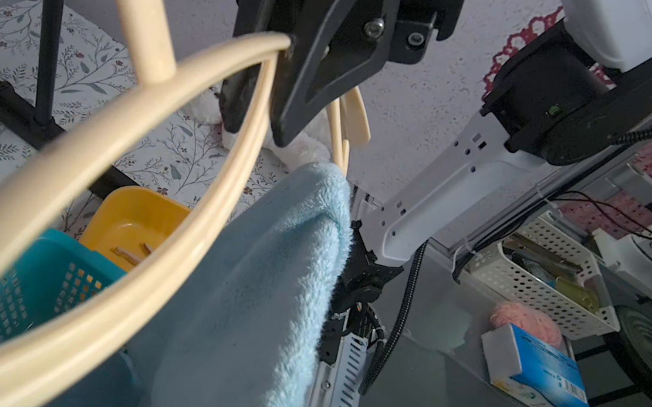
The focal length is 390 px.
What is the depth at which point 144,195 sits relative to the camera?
49.1 centimetres

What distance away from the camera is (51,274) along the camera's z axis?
0.342m

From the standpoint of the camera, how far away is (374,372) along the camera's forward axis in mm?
570

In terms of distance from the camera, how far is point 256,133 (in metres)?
0.104

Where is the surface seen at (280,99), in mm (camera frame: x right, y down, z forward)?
(-14, -29, 117)

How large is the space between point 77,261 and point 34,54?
1.515ft

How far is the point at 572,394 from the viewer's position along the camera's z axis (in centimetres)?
72.1

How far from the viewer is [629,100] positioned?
0.332m

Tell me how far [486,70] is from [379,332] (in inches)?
17.40

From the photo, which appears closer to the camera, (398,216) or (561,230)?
(398,216)

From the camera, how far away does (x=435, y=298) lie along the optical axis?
2.562ft

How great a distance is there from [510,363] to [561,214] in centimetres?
32.1

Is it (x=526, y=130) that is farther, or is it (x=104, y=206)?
(x=104, y=206)

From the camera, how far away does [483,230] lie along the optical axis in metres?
0.867

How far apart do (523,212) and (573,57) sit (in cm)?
50.4

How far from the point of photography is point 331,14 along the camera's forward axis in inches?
4.63

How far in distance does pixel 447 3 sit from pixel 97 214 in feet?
1.393

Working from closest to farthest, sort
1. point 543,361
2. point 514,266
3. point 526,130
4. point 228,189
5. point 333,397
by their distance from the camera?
point 228,189 < point 526,130 < point 333,397 < point 543,361 < point 514,266

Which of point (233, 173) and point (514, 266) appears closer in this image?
point (233, 173)

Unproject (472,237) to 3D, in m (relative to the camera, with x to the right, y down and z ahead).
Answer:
(0.278, 0.066, 0.882)

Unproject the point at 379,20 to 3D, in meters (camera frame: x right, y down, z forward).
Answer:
(0.016, -0.057, 0.142)

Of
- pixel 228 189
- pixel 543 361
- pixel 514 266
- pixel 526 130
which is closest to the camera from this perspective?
pixel 228 189

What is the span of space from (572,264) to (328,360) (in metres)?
0.581
